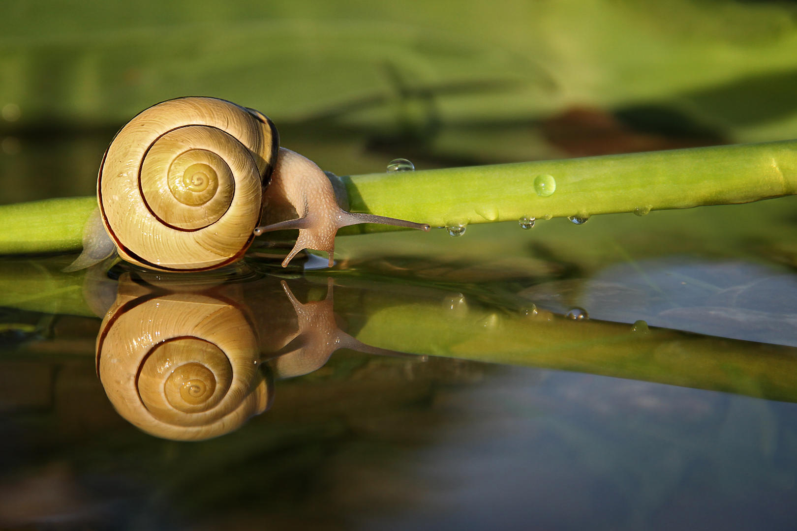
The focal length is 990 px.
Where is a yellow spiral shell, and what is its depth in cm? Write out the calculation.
Position in the image: (186, 183)
Edge pixels: (119, 253), (257, 111)
Size in the image = √((257 − 119)² + (253 − 111)²) = 198 px
Physical size ≈ 2.1 cm
Distance from the camera = focal length × physical size ÷ size in the image = 990 × 2.1 ÷ 198 = 10.5 cm
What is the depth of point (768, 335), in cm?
9.6
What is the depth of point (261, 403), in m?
0.084
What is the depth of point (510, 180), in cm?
10.6
